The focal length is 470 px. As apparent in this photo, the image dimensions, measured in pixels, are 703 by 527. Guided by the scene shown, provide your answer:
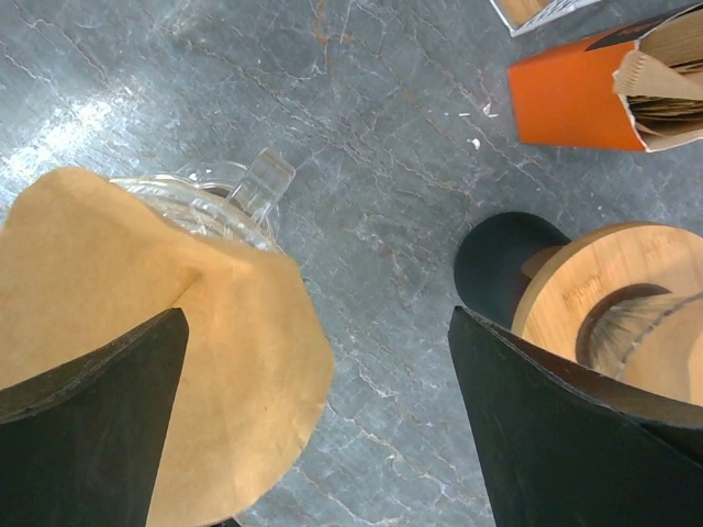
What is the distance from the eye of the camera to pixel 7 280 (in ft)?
0.38

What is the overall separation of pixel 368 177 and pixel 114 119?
184mm

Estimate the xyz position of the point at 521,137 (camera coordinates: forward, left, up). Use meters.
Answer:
(0.358, -0.125, 0.093)

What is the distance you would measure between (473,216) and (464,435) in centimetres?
20.0

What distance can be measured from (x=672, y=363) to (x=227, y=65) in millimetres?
300

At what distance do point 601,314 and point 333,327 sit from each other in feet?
0.66

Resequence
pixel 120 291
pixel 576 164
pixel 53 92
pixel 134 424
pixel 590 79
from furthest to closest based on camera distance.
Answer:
pixel 576 164
pixel 53 92
pixel 590 79
pixel 120 291
pixel 134 424

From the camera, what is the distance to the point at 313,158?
1.132 feet

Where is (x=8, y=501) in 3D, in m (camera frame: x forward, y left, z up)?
(0.063, 0.048, -0.033)

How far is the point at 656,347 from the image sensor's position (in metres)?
0.18

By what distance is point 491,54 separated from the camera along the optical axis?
13.48 inches

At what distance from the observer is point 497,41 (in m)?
0.34

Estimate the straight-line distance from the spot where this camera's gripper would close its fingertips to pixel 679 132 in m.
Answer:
0.21

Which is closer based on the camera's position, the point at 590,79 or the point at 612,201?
the point at 590,79

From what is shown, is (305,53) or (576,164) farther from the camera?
(576,164)

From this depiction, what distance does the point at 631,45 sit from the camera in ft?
0.74

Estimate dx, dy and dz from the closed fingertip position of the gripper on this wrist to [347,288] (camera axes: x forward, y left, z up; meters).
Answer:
(0.228, -0.008, -0.002)

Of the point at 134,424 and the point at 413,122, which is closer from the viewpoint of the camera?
the point at 134,424

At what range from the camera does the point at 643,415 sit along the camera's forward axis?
70mm

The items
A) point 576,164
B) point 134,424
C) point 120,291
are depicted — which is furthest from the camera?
point 576,164

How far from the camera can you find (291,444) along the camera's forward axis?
14.3 cm

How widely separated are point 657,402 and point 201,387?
0.12 meters

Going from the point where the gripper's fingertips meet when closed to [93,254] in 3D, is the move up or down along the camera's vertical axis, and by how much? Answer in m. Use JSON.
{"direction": "up", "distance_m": 0.021}

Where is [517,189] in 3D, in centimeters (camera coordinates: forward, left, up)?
(37.4, -12.8, 5.7)

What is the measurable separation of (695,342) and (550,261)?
0.275 feet

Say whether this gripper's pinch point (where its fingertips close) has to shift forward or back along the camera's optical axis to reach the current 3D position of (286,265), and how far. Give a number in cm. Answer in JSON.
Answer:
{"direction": "back", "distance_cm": 2.1}

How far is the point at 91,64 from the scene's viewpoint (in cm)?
30.6
